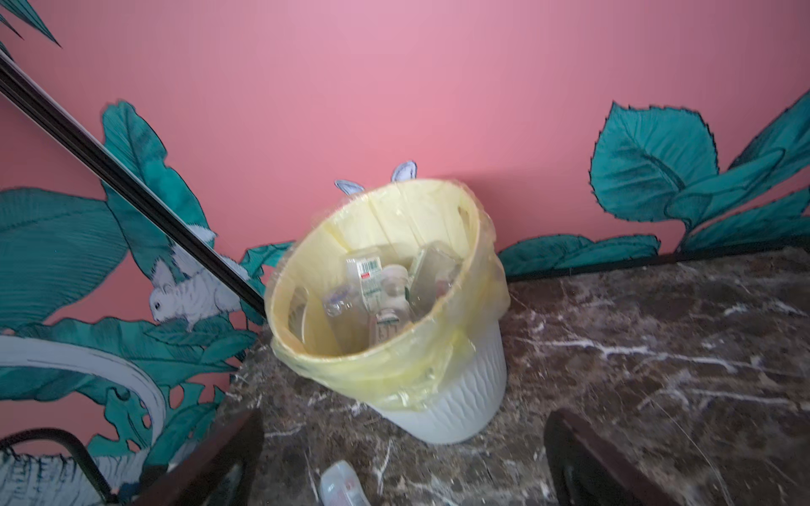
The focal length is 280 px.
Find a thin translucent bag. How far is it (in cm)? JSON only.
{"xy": [406, 215], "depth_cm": 43.6}
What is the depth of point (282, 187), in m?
0.59
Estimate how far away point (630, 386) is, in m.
0.40
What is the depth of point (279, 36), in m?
0.41
